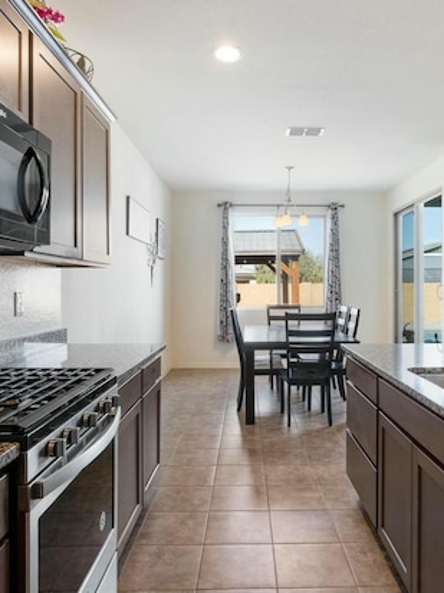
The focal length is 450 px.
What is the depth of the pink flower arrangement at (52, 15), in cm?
181.8
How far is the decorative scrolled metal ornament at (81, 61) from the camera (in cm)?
222.5
